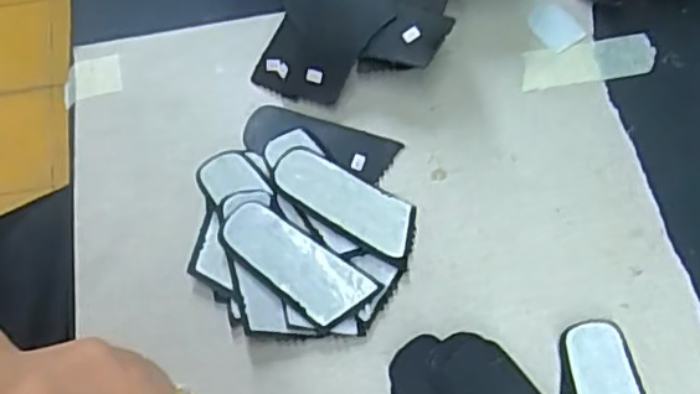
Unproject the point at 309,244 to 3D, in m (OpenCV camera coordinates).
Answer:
(-0.018, 0.021, 0.319)

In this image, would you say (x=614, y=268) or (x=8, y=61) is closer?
(x=614, y=268)

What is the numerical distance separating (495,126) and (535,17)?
7.1cm

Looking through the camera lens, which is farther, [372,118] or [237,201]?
[372,118]

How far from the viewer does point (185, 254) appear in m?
0.33

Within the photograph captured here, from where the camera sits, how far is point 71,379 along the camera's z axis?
0.609 ft

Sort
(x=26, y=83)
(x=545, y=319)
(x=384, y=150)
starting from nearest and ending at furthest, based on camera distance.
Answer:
(x=545, y=319), (x=384, y=150), (x=26, y=83)

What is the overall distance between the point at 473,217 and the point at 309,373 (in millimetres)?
105

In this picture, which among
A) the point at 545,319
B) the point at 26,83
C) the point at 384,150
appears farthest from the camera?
the point at 26,83

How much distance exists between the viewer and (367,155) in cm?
34.7

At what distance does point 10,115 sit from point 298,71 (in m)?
1.06

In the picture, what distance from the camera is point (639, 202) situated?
337mm

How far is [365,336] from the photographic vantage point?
31.1cm

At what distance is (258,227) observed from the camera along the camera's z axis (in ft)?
1.05

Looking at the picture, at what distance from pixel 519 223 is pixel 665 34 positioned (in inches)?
5.48

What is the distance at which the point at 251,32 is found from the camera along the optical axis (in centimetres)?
37.4

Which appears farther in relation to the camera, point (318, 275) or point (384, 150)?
point (384, 150)

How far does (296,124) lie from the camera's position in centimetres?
34.8

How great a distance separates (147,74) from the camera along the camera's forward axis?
0.37 metres

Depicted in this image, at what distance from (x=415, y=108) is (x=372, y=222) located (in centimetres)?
6.8

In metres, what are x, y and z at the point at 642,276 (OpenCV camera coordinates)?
(0.131, 0.036, 0.321)

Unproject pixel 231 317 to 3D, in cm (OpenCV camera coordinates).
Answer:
(-5.2, 5.3, 31.4)

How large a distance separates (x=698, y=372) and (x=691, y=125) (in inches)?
4.96
